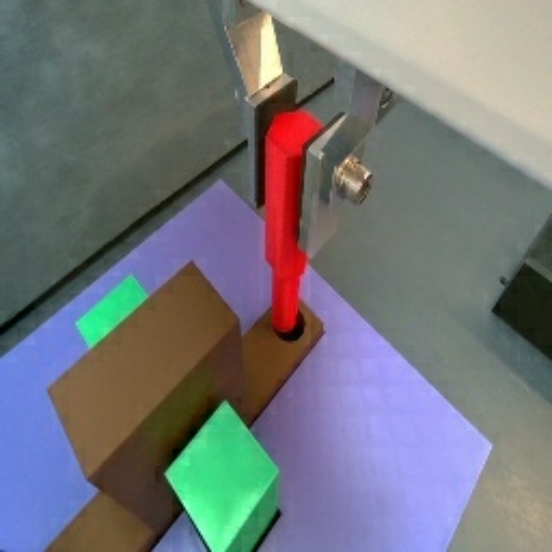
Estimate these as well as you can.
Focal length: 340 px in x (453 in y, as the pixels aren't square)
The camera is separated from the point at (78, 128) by 297 mm.
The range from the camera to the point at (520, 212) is 336 mm.
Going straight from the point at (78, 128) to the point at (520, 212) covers 427 mm.
